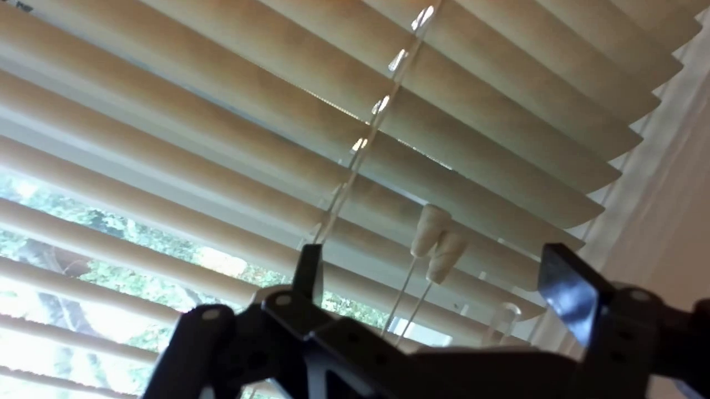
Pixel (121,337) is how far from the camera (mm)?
170

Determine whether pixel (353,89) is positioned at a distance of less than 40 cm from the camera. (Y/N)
Y

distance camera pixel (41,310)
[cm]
16.0

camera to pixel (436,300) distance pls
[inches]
8.1

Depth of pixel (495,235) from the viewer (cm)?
20.0

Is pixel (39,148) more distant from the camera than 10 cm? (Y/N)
Y

